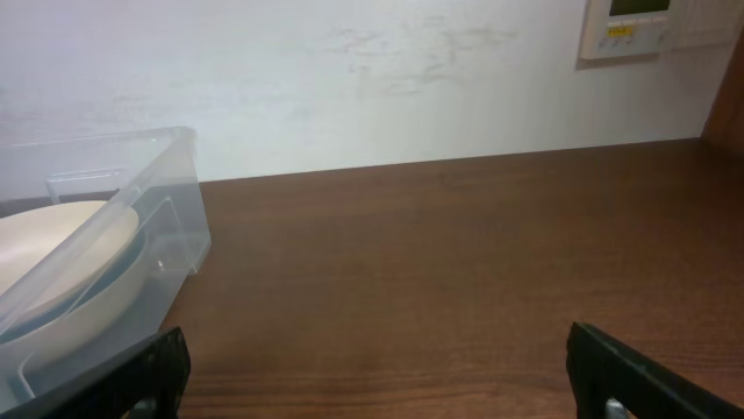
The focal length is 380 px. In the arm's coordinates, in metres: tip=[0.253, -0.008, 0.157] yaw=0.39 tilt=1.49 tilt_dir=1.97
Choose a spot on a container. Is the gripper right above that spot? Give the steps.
Container: at (133, 155)
Going straight down, the gripper lands: below the picture
Error right in the picture ≈ -0.276 m
Error up in the picture ≈ 0.334 m
Picture right, in the arm's axes = (cos(yaw), sin(yaw)) = (cos(0.39), sin(0.39)) = (0.925, 0.380)
Picture up, in the arm's axes = (-sin(yaw), cos(yaw)) = (-0.380, 0.925)
Move = error right × picture right + error up × picture up = -0.276 × (0.925, 0.380) + 0.334 × (-0.380, 0.925) = (-0.382, 0.204) m
New position = tip + move = (0.253, -0.008) + (-0.382, 0.204) = (-0.129, 0.196) m
Distance to move = √((-0.382)² + 0.204²) = 0.433 m
Lined up (within 0.02 m)? 0.433 ≥ 0.02, so no
